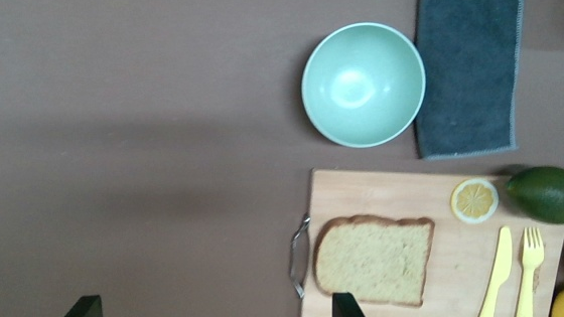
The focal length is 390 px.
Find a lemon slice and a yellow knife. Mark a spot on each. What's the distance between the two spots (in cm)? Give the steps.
Lemon slice: pixel (475, 198), depth ~ 48.4 cm
Yellow knife: pixel (502, 264), depth ~ 50.1 cm
Gap in the image plane ~ 9.8 cm
Depth gap = 50.1 - 48.4 = 1.7 cm
Distance = sqrt(gap in the image plane**2 + depth gap**2) = sqrt(9.8**2 + 1.7**2) = 9.9 cm
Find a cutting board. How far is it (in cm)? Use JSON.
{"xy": [459, 266], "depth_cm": 50.4}
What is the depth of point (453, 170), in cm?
49.2
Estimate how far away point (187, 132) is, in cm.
48.2
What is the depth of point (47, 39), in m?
0.463
